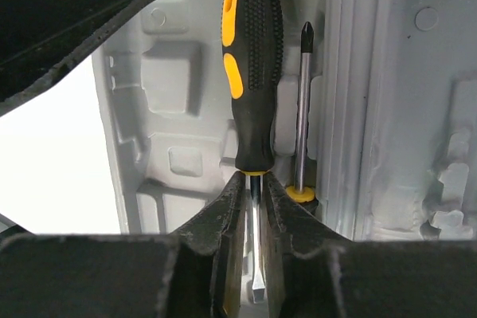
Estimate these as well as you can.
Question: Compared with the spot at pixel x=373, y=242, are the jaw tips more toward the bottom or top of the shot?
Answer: Top.

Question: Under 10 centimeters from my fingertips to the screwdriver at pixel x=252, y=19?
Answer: Yes.

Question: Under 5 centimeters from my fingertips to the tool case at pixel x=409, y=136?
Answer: No.

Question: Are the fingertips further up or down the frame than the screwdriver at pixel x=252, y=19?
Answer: Down.

